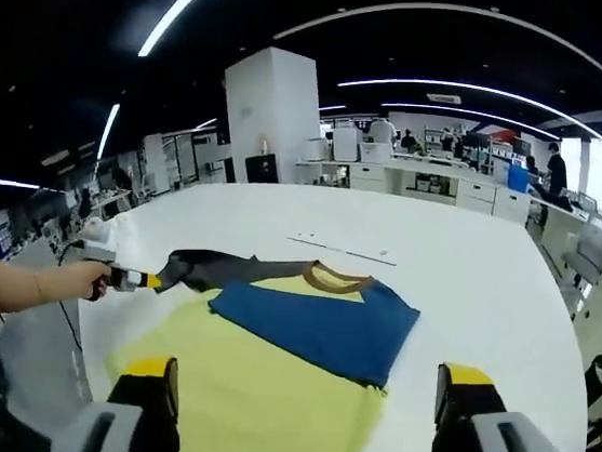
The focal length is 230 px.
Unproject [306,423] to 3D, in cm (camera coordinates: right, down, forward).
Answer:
(0.5, 19.5, 16.5)

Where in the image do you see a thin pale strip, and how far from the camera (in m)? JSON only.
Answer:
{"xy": [342, 250], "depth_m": 0.519}

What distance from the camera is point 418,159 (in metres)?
3.956

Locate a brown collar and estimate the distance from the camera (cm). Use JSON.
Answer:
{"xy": [338, 276], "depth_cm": 41.7}

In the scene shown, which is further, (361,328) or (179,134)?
(179,134)

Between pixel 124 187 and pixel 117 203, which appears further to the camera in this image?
pixel 124 187

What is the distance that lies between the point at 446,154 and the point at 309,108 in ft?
12.291

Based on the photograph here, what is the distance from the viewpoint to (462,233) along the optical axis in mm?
564

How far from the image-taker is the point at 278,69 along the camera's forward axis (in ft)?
8.126

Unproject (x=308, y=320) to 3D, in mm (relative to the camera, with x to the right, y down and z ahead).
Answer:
(11, 135, 307)

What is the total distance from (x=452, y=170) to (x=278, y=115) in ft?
7.318

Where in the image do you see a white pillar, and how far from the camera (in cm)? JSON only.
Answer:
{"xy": [271, 115], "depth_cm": 265.6}

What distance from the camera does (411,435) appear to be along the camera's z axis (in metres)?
0.133

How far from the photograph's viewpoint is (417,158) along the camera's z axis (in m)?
4.043

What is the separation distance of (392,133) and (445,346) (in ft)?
14.772

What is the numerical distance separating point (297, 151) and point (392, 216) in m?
2.498

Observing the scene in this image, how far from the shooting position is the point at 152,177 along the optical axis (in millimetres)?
4806

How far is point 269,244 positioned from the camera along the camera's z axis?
57.8 cm

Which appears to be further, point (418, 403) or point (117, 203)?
point (117, 203)

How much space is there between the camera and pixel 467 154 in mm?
4191
